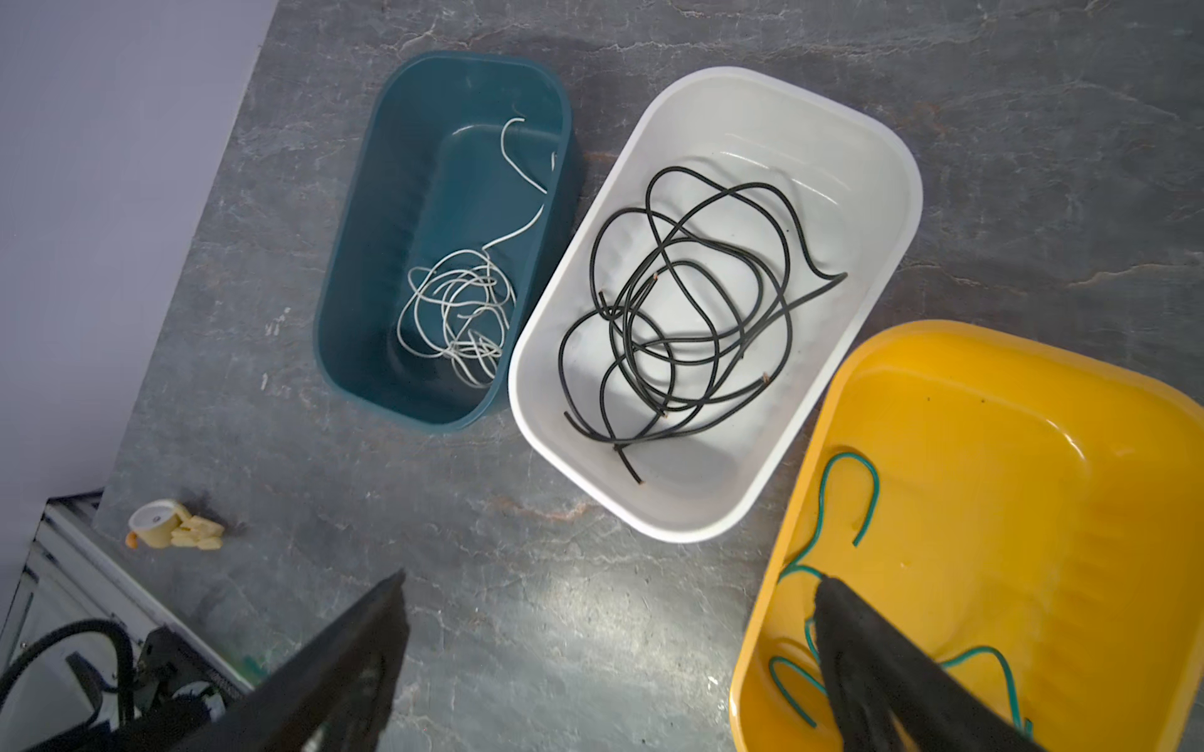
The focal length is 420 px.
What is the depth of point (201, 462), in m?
0.426
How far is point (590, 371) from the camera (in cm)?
31.4
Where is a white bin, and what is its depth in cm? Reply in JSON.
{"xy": [734, 123], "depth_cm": 27.3}
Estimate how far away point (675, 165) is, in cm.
29.7
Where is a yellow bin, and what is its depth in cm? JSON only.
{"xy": [1030, 546], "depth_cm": 23.9}
